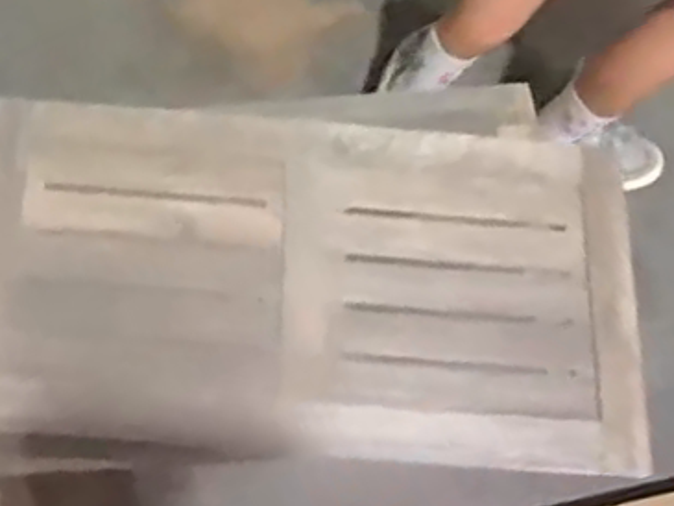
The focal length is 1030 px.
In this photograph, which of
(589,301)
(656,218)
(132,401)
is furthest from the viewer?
(656,218)

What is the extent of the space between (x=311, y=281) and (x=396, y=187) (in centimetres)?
16.0

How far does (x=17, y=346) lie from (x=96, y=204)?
0.179m

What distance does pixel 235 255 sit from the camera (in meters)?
1.146

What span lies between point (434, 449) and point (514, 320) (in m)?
0.170

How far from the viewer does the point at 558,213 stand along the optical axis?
1.255 m

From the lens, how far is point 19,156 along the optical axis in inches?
44.96

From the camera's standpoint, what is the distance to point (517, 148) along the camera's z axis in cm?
127.2

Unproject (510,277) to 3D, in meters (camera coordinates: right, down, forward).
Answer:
(0.194, 0.027, 1.208)

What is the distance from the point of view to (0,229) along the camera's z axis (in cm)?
111.0

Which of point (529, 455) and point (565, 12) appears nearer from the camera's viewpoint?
point (529, 455)

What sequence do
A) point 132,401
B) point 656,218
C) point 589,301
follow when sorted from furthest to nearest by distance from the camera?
1. point 656,218
2. point 589,301
3. point 132,401

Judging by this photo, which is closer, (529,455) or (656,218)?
(529,455)

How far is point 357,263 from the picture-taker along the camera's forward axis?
1.157 metres

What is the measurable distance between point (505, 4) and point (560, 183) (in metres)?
0.355

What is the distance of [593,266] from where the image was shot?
1.234m

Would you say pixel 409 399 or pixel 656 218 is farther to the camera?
pixel 656 218

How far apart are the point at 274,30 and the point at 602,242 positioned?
28.55 inches

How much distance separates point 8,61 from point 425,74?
2.064ft

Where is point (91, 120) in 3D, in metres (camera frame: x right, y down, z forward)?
(-0.286, -0.154, 1.167)

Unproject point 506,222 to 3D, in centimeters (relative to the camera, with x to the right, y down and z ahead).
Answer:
(19.5, -3.7, 123.9)

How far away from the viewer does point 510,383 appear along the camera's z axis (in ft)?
3.713

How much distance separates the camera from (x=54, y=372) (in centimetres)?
107.9
